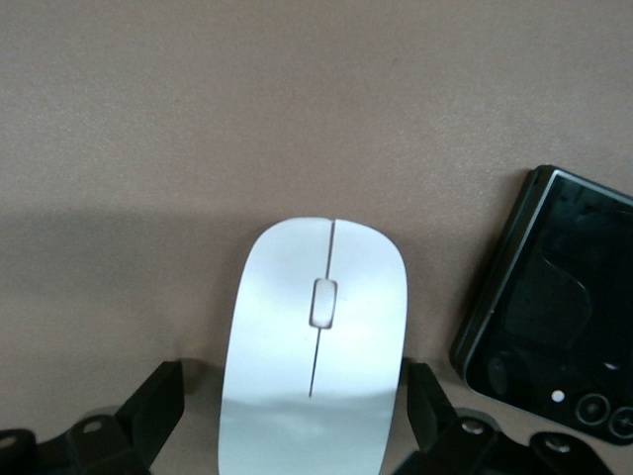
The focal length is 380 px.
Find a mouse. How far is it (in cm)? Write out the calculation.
Location: (317, 336)
Endpoints: (228, 341), (400, 360)
Span in the image = √((400 − 228)² + (360 − 341)²) = 173 px
True span ≈ 5.5 cm
Distance from the camera = focal length × true span / span in the image = 380 × 5.5 / 173 = 12.1 cm
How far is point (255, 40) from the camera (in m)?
0.134
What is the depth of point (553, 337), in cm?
13.0
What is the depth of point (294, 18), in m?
0.133
